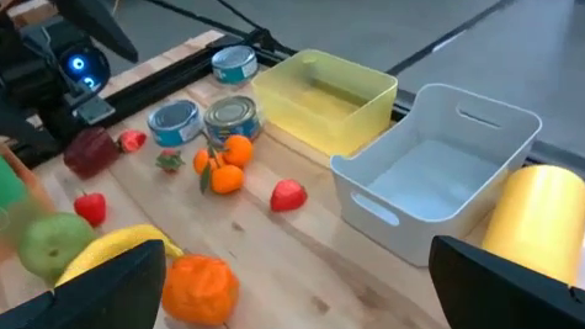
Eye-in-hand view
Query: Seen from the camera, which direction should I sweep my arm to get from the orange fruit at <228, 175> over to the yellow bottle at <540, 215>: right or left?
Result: right
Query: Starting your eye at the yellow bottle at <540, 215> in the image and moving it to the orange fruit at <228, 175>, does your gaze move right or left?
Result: left
